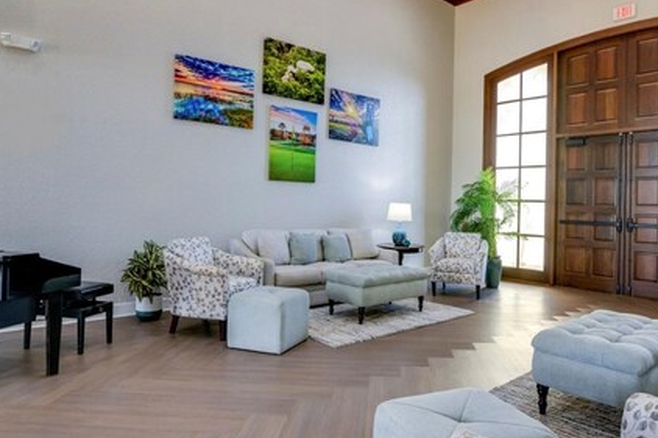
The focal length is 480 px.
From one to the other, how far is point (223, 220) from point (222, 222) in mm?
25

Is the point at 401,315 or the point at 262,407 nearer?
the point at 262,407

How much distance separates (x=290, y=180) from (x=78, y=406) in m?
3.77

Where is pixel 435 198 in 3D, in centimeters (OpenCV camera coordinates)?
(184, -36, 812)

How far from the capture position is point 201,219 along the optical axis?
558 cm

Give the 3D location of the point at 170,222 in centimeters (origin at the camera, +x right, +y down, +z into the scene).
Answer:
(-165, 2, 534)

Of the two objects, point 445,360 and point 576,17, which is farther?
point 576,17

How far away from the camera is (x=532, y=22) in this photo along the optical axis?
709cm

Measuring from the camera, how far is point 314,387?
3183 mm

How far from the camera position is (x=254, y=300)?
3949 millimetres

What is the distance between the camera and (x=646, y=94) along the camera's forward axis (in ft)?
19.5

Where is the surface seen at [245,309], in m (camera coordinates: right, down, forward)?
(-0.64, 0.70, 3.97)

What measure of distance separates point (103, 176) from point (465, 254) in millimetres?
4373

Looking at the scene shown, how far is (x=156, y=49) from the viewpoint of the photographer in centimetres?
515

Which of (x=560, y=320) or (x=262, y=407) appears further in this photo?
(x=560, y=320)

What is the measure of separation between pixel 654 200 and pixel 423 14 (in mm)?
4519

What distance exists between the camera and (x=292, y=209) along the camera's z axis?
20.7ft

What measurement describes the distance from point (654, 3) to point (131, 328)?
23.5ft

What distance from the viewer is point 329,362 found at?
12.0ft

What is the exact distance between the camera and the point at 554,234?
7.00 m

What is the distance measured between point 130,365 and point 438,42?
682 centimetres

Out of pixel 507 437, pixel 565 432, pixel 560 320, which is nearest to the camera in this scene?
pixel 507 437

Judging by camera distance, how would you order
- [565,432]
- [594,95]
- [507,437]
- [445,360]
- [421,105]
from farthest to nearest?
[421,105]
[594,95]
[445,360]
[565,432]
[507,437]
